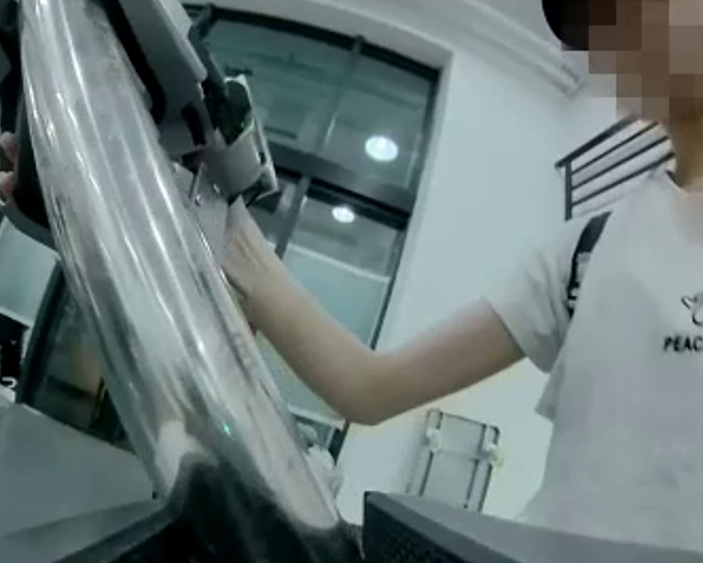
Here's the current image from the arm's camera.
The spot at pixel (430,492) appears at a camera distance of 7ft.
The spot at pixel (479,125) sits 9ft from the camera.
The camera sees the spot at pixel (433,312) at a depth of 8ft.
distance from the spot at pixel (479,125) to the spot at pixel (265,210) is roughly 7ft
